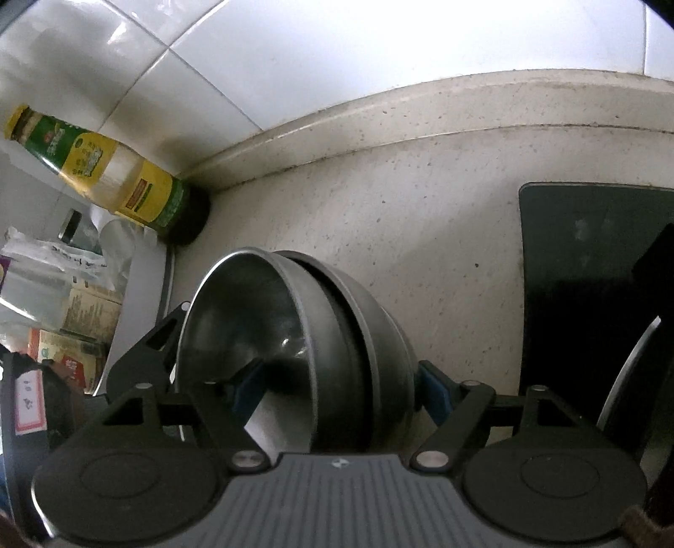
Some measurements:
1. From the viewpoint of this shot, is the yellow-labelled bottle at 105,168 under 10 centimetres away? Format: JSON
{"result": false}
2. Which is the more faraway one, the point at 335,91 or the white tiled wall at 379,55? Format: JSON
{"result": "point at 335,91"}
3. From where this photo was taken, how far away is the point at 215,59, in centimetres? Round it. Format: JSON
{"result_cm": 18}
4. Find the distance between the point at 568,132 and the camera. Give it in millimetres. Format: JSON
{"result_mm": 155}
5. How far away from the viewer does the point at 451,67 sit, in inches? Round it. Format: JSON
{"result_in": 6}
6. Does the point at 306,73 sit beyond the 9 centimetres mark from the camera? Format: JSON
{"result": true}
